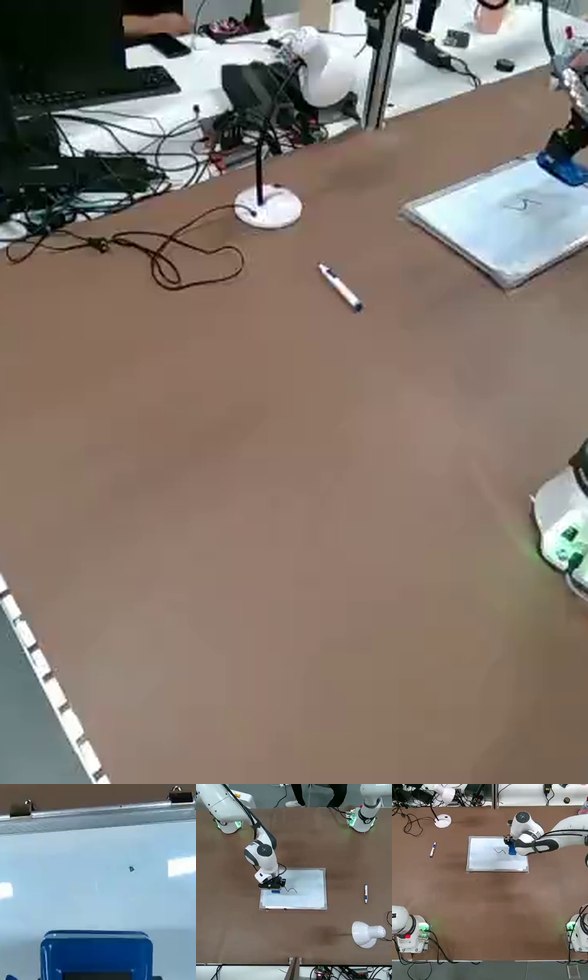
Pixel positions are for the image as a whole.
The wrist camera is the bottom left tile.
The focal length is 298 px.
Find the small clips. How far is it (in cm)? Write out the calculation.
Pixel: (178, 795)
Edges: (168, 794), (192, 794)
Span in the image = 192 − 168 = 24 px
Physical span ≈ 1.7 cm
Distance = focal length × physical span ÷ span in the image = 298 × 1.7 ÷ 24 = 21.1 cm
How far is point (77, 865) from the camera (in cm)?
22.0
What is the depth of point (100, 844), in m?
0.220
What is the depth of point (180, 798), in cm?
21.5
